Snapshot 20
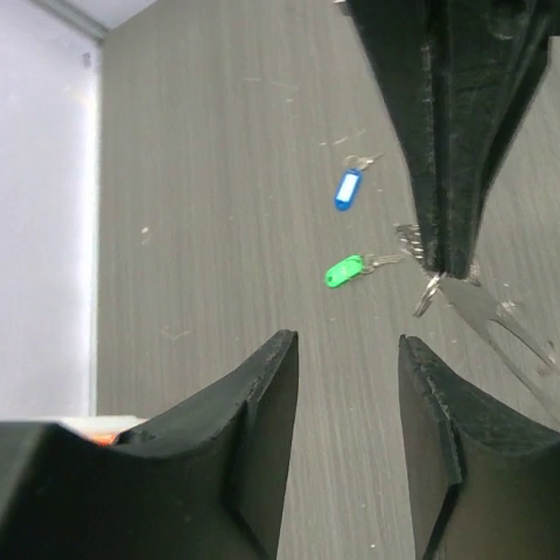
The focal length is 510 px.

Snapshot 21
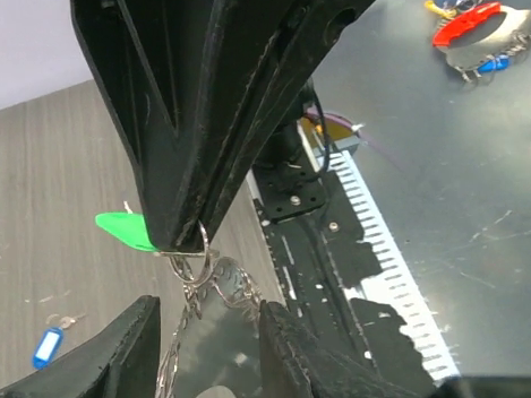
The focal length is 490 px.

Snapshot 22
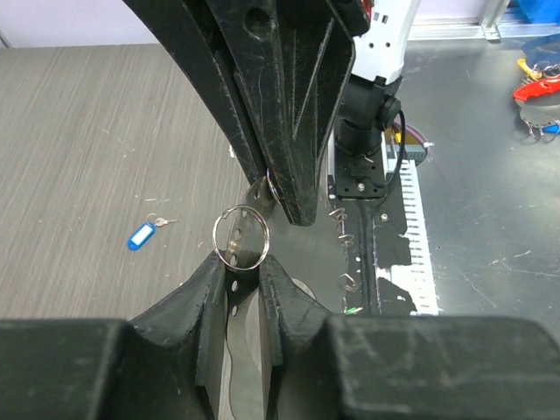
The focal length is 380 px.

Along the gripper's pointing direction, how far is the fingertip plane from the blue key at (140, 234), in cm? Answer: 24.3
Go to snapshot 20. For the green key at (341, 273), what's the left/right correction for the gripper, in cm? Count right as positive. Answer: -1.2
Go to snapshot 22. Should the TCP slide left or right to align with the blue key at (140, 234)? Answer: left
